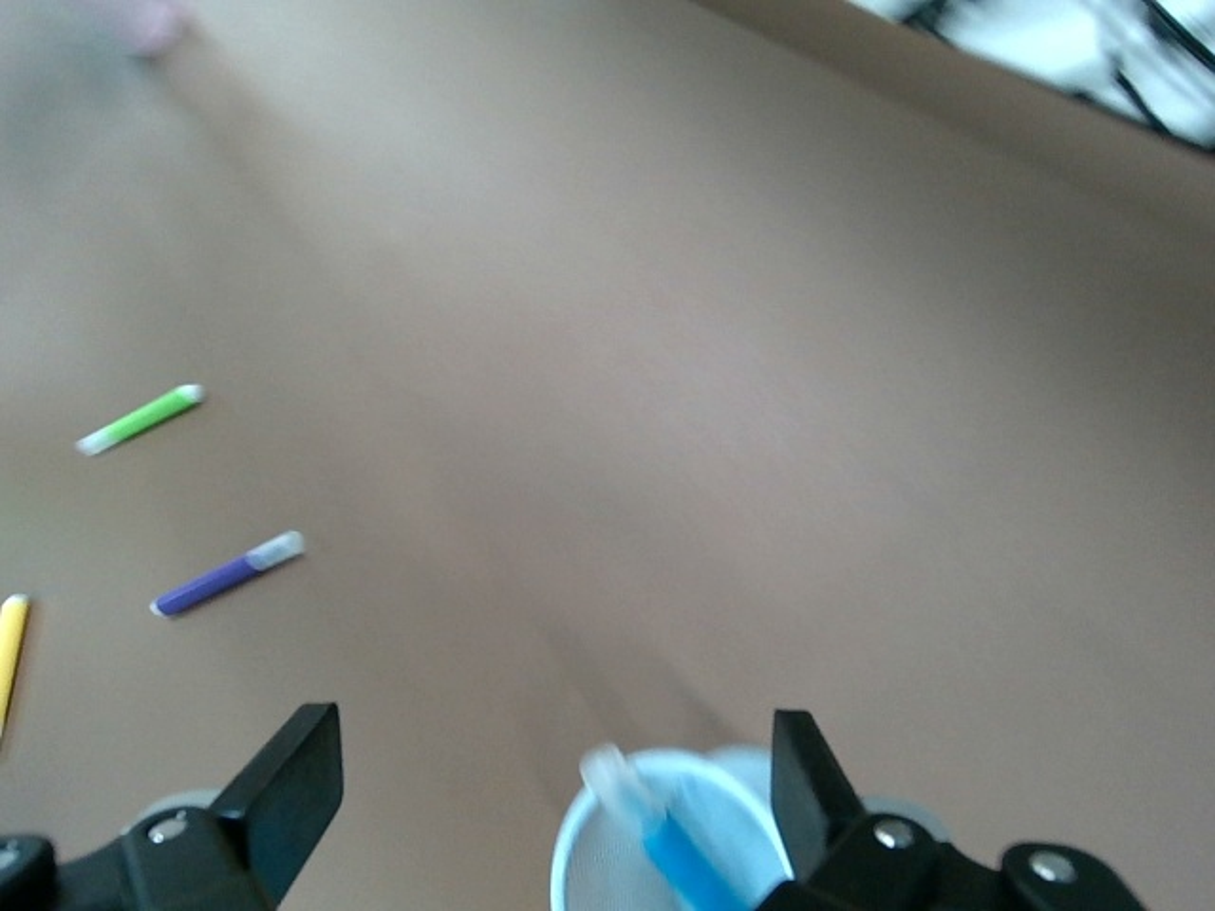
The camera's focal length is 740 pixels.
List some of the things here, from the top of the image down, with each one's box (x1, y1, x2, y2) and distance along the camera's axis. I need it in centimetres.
green marker: [76, 383, 205, 456], 58.3 cm
purple marker: [150, 531, 304, 617], 48.1 cm
yellow marker: [0, 594, 28, 736], 58.9 cm
blue marker: [581, 744, 750, 911], 24.2 cm
light blue cup: [551, 746, 792, 911], 24.2 cm

